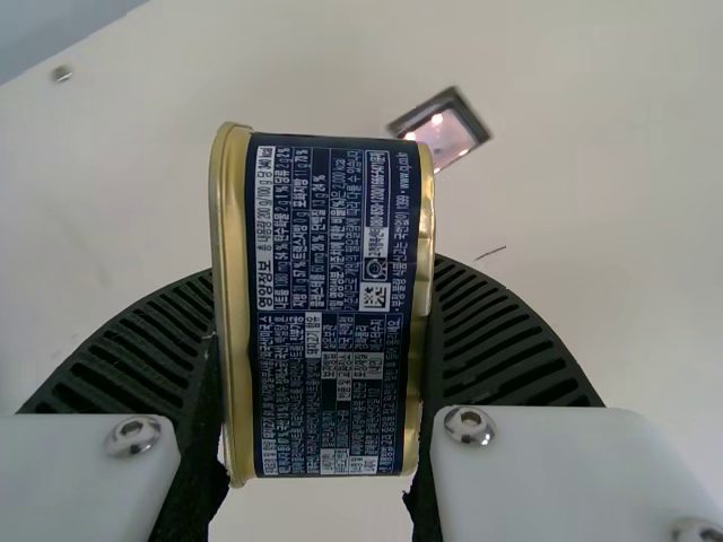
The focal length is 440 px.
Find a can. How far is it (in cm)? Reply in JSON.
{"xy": [322, 220], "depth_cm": 9.5}
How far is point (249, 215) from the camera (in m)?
0.093
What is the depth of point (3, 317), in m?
0.319
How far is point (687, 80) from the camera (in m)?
0.337
